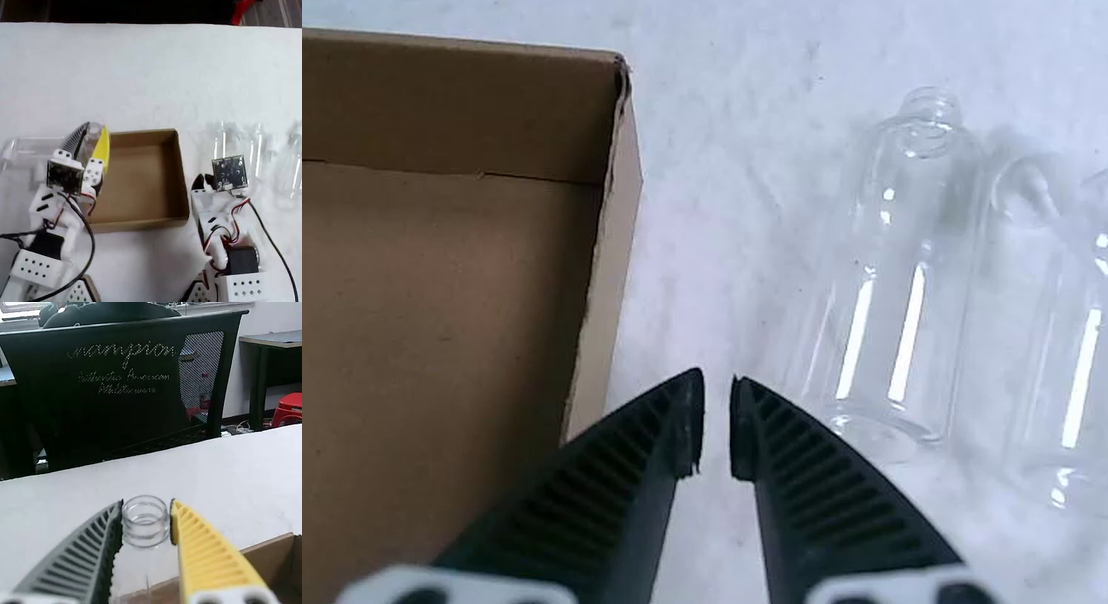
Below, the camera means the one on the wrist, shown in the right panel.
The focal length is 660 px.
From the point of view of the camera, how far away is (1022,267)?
206 millimetres

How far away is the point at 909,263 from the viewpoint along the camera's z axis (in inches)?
8.12

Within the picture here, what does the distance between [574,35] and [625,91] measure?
9.3 cm

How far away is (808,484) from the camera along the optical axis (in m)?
0.097

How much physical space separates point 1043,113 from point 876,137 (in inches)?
2.51

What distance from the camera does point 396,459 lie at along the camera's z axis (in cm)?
18.8

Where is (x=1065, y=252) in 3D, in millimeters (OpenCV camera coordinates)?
(116, -16, 208)

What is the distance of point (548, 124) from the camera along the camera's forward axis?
195mm

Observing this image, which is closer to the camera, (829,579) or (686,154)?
(829,579)

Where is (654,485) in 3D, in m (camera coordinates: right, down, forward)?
(-0.008, 0.029, 0.105)

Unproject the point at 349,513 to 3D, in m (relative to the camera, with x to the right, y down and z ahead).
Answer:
(-0.094, 0.056, 0.182)

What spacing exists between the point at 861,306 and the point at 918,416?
0.036m

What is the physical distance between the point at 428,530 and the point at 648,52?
0.567ft

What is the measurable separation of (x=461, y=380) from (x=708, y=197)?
0.307ft

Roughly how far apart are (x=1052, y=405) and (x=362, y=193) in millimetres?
225

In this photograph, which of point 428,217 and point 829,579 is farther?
point 428,217

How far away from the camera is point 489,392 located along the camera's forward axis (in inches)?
7.64

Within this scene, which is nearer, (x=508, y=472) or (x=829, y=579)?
(x=829, y=579)

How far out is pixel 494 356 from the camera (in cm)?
20.0

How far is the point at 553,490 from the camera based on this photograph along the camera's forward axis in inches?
3.79

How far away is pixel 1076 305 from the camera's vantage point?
0.200 m
